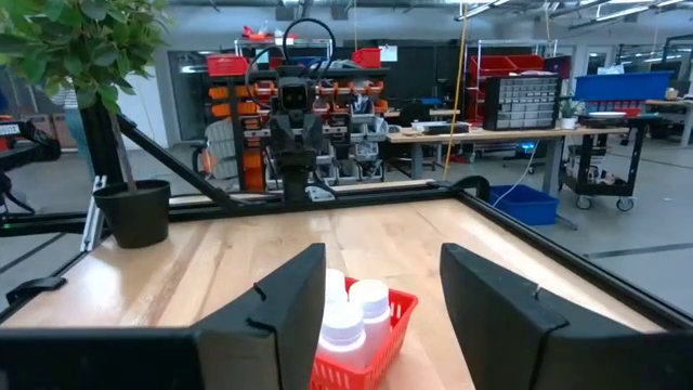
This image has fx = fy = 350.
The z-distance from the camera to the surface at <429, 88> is 386.3 cm.
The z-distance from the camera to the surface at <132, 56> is 50.4 cm.
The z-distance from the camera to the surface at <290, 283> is 7.6 cm.
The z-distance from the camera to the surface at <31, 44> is 45.3 cm.
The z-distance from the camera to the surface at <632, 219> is 274.4 cm.
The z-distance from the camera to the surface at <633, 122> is 257.9 cm.
